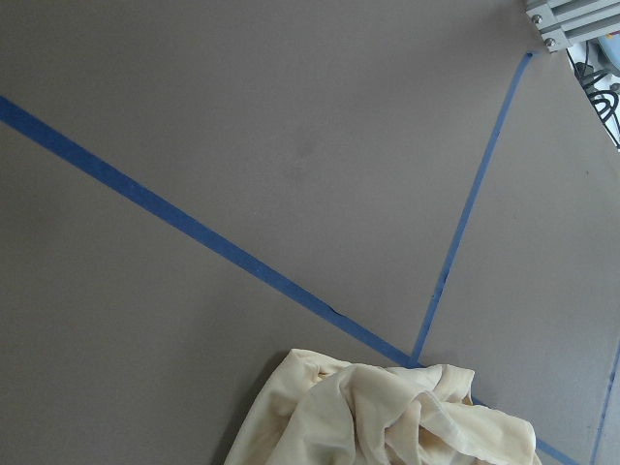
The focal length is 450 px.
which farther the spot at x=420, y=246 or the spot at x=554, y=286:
spot at x=554, y=286
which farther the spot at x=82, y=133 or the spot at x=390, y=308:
spot at x=390, y=308
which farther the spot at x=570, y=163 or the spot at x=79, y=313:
spot at x=570, y=163
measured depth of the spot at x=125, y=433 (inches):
9.3
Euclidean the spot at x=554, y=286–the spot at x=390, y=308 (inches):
10.4
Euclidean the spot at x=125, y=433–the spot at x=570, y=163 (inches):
21.0
